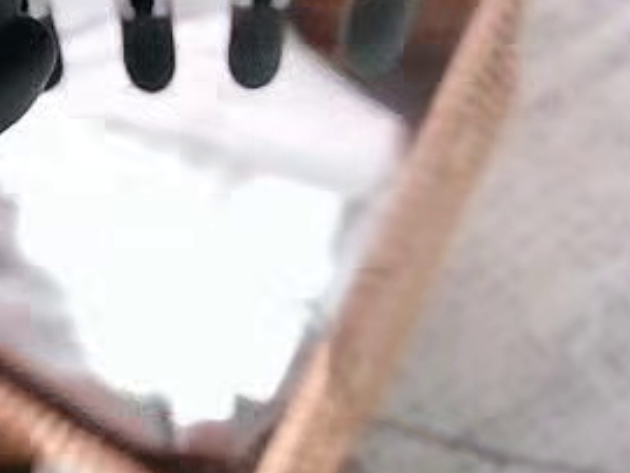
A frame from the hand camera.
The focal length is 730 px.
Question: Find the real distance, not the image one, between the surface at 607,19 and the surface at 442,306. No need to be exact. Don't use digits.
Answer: Twenty-six centimetres.

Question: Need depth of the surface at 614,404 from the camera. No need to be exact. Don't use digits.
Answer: Forty-nine centimetres.

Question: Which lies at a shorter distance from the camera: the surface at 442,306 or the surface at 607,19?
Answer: The surface at 442,306.

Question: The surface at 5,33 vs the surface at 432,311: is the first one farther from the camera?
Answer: No.

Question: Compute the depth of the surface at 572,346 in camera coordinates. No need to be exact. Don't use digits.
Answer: Fifty-one centimetres.

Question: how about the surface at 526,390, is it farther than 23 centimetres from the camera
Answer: Yes.

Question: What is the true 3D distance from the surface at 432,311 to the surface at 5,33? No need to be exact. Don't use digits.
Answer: Forty-eight centimetres.

